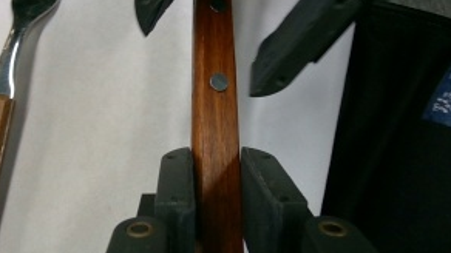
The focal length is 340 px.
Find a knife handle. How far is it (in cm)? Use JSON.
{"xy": [213, 121], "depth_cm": 8.9}
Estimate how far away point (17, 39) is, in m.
0.16
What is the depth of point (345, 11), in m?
0.09
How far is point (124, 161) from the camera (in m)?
0.15
